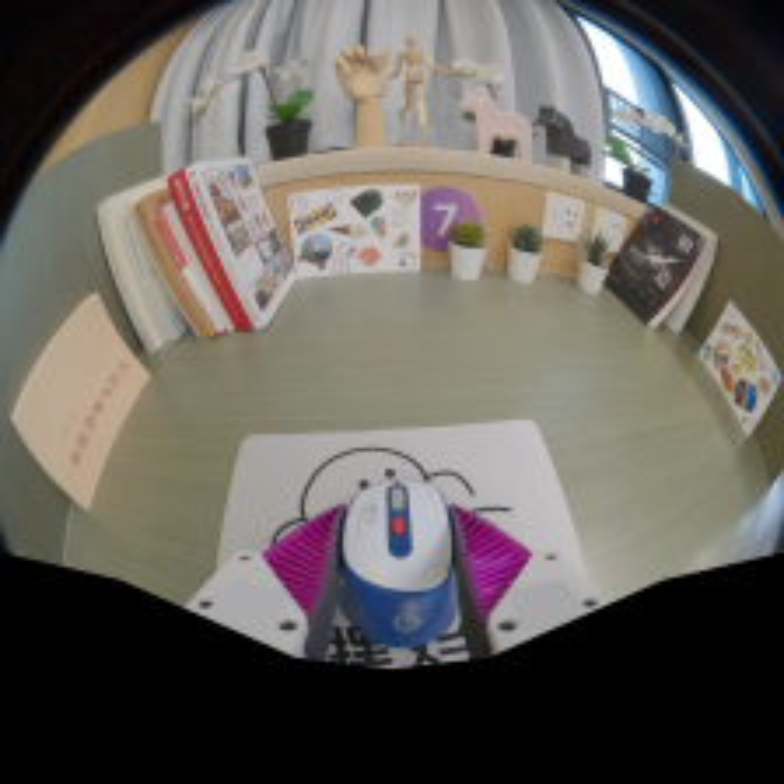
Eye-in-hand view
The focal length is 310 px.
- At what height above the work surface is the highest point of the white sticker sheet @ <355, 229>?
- 13.3 cm.
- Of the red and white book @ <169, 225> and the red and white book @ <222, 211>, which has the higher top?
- The red and white book @ <222, 211>.
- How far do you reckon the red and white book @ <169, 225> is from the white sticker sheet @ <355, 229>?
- 28.9 cm.
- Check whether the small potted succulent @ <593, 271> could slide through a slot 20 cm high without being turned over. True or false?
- True.
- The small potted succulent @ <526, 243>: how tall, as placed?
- 9.4 cm.
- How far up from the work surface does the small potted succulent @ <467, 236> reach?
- 9.0 cm.
